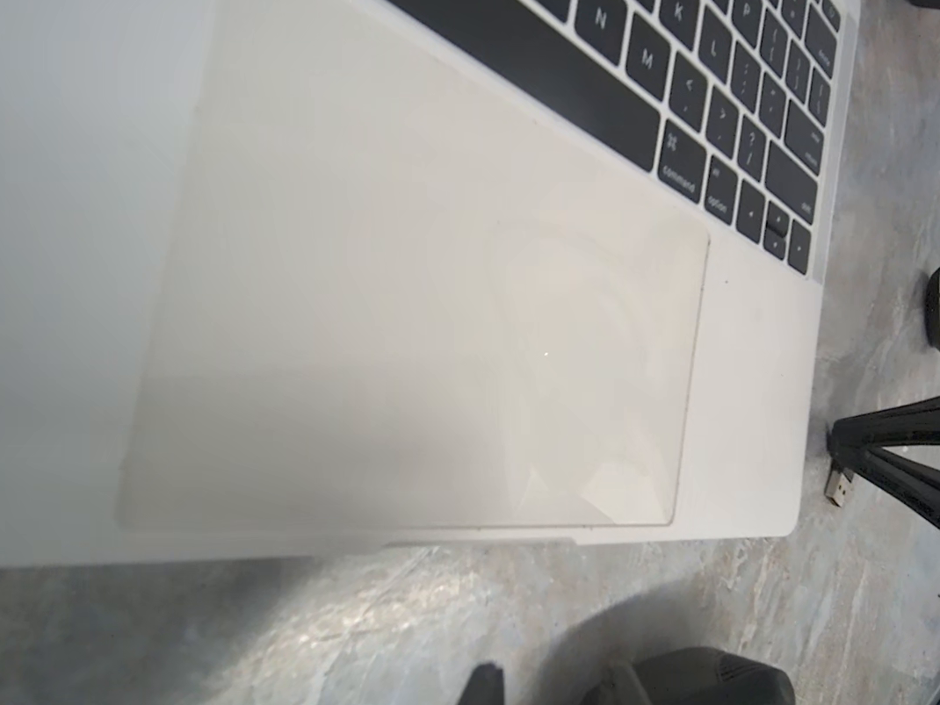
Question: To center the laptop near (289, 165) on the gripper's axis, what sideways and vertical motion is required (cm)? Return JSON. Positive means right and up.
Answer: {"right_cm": -4.5, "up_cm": 6.9}

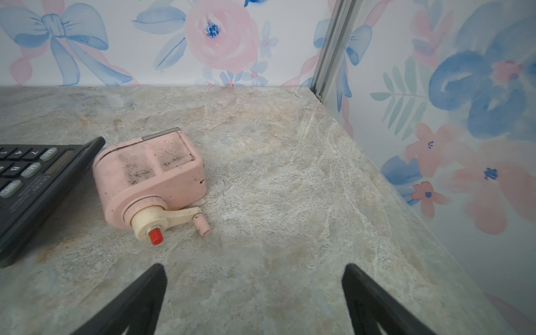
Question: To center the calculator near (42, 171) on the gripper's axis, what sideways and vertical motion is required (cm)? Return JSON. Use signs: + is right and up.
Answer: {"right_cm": -21.4, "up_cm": 0.2}

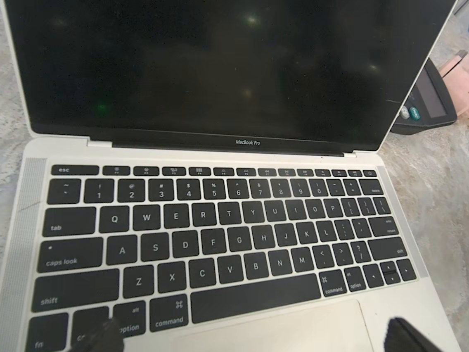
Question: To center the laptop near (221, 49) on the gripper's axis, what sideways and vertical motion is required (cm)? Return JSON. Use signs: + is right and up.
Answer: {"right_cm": -2.2, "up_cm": 7.3}

